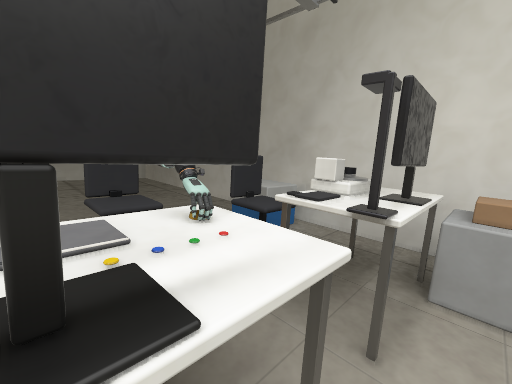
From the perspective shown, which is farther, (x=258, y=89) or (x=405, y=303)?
(x=405, y=303)

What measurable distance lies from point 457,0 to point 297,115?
1.99 metres

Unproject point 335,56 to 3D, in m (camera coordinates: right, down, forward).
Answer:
(1.041, -1.774, 3.229)

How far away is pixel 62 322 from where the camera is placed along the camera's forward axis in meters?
0.30

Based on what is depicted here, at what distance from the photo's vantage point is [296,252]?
63.4cm

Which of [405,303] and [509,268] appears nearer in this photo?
[509,268]

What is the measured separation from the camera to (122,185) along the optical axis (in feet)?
7.43

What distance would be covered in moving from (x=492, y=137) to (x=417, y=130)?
1.48m

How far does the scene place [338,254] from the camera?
640mm

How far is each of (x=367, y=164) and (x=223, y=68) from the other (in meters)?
3.00

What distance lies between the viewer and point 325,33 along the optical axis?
3301mm

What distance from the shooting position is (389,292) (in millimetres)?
1875

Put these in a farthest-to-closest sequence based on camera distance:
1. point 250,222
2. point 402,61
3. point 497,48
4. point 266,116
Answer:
point 266,116 → point 402,61 → point 497,48 → point 250,222

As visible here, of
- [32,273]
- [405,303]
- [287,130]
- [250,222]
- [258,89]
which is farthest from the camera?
[287,130]

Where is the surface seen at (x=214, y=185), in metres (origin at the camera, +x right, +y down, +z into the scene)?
(-0.881, -0.138, 5.237)

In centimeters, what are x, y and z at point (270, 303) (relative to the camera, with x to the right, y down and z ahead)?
(2.6, 19.6, 43.4)

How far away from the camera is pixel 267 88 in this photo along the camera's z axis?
13.298ft

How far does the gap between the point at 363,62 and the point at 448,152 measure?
4.684 feet

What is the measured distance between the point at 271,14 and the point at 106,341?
15.380 feet

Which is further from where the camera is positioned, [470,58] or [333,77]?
[333,77]

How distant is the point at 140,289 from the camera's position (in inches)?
15.86

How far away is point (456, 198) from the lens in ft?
8.14

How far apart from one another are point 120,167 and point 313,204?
180.2cm
